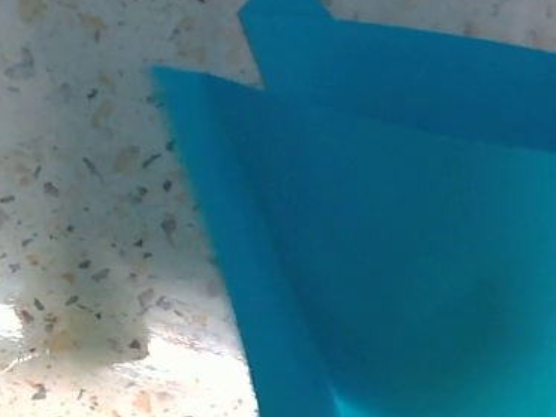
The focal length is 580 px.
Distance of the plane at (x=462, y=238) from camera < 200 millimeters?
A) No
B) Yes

B

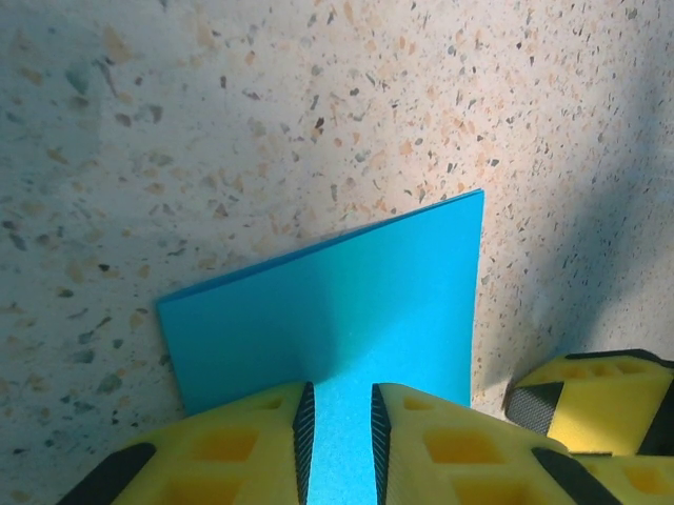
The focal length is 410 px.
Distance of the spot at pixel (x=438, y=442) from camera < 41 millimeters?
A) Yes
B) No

B

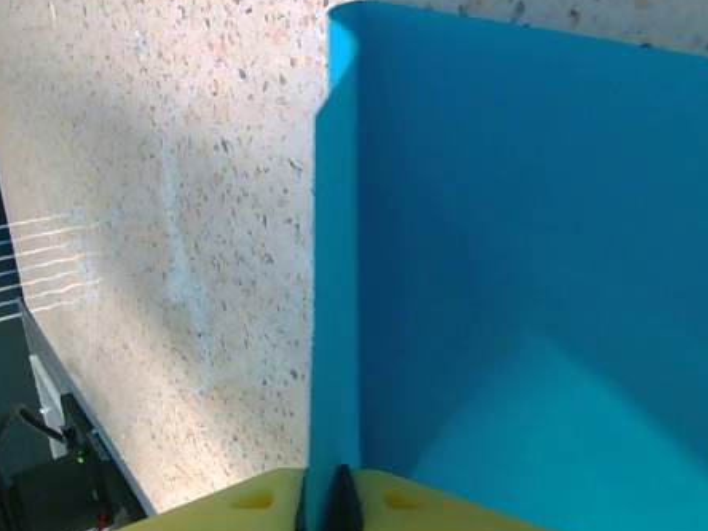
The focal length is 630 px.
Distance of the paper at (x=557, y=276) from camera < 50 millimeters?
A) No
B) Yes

A

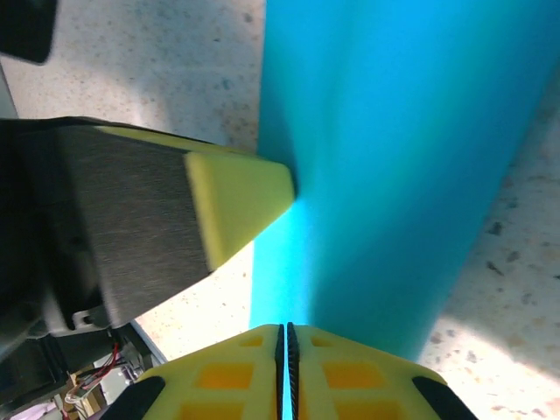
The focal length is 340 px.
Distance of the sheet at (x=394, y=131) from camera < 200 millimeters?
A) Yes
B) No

A

